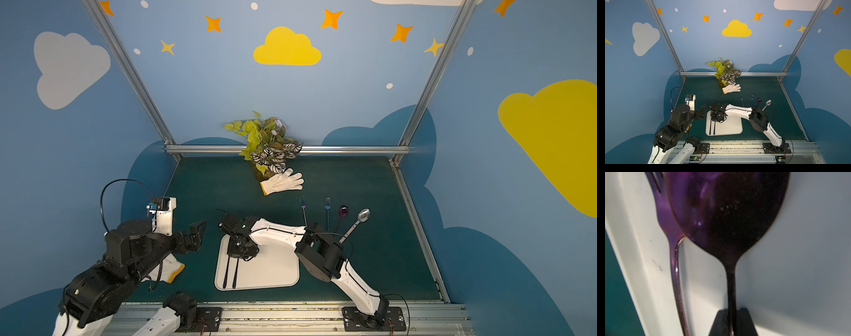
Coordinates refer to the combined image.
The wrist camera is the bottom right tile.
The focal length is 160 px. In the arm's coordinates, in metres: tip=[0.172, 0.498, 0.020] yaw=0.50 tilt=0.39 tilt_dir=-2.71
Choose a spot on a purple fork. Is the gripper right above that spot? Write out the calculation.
Purple fork: at (664, 210)
Where the gripper would land: (736, 327)
Gap right in the picture ≈ -0.039 m
Gap up in the picture ≈ 0.062 m
Picture right, in the arm's axes = (cos(yaw), sin(yaw)) = (cos(0.50), sin(0.50)) = (0.878, 0.479)
Picture up, in the arm's axes = (-sin(yaw), cos(yaw)) = (-0.479, 0.878)
Move = gap right × picture right + gap up × picture up = -0.039 × (0.878, 0.479) + 0.062 × (-0.479, 0.878) = (-0.064, 0.036) m
Target = tip + move = (0.172, 0.498) + (-0.064, 0.036) = (0.108, 0.534) m
Length of the move = √((-0.064)² + 0.036²) = 0.073 m
Lined up (within 0.02 m)? 0.073 ≥ 0.02, so no
